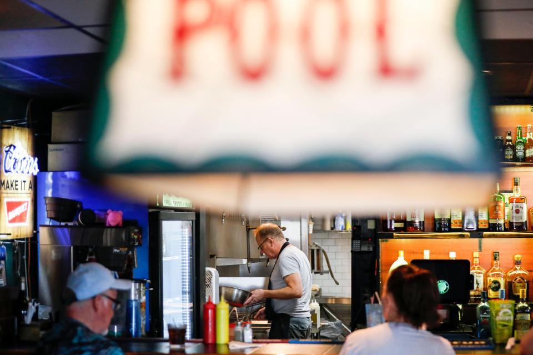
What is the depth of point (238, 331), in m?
3.854
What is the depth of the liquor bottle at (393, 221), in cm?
580.1
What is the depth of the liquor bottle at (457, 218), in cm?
560.2
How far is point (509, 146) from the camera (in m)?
5.645
